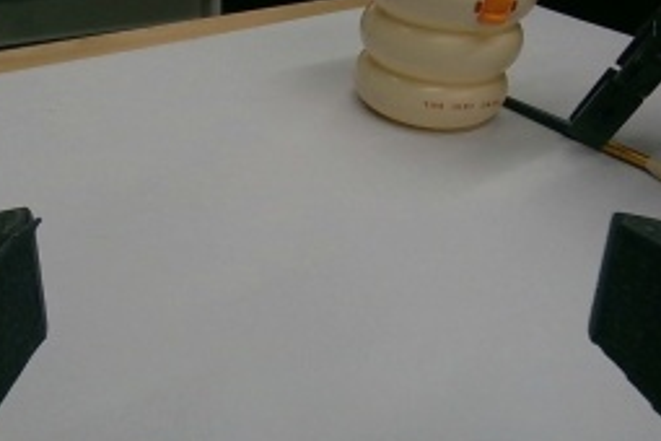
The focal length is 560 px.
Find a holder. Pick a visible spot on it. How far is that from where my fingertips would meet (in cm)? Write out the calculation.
Where the fingertips would meet: pixel (310, 240), depth ≈ 11.4 cm
Holder: pixel (447, 35), depth ≈ 32.6 cm
Ahead = object depth − fingertip depth = 32.6 − 11.4 = 21.2 cm
Right of the fingertips ≈ 9.7 cm
Down from the fingertips ≈ -10.5 cm
Total distance = √(ahead² + right² + down²) = √(21.2² + 9.7² + (-10.5)²) = 25.6 cm
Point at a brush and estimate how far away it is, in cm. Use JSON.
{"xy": [620, 151], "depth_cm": 34.7}
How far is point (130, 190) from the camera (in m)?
0.293
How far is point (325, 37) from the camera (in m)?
0.500
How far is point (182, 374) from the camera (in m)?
0.201
